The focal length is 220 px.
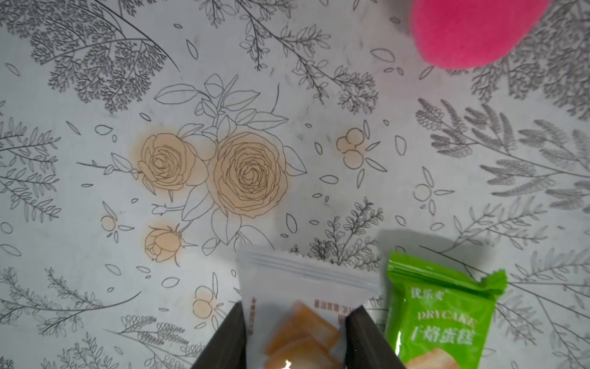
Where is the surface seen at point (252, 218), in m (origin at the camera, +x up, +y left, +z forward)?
(-0.016, 0.022, 0.112)

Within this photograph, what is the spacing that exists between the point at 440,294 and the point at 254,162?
103 millimetres

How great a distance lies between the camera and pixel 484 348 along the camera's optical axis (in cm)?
11.9

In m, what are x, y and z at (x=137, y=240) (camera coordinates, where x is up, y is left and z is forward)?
(-0.027, 0.083, 0.115)

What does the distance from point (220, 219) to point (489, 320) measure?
13.3cm

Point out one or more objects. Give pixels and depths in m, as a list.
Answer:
- white cookie packet (302, 292): 0.080 m

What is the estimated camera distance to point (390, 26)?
3.92 inches

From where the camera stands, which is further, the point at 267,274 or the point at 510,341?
the point at 510,341

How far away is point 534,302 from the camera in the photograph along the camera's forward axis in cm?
11.5

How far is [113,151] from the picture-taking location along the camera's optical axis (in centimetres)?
11.0

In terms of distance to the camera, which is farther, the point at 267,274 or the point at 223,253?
the point at 223,253

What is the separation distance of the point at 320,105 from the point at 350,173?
3.4cm

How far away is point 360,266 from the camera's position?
0.375 feet

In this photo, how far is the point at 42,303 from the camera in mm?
120

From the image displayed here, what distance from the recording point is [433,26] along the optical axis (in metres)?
0.07

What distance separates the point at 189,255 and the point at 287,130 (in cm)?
7.9

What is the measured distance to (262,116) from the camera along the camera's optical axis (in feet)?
0.35
